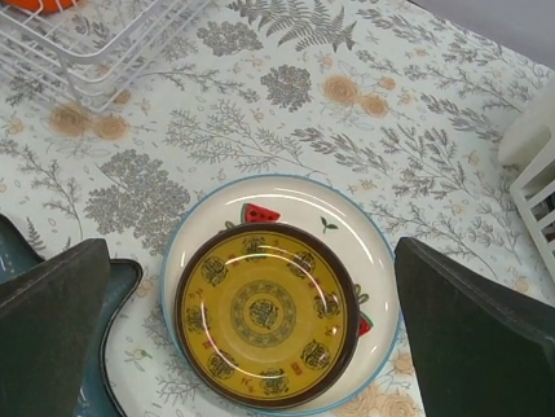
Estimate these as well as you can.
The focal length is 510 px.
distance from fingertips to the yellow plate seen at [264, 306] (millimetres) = 287
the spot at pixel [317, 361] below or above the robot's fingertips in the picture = below
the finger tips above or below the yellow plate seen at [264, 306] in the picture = above
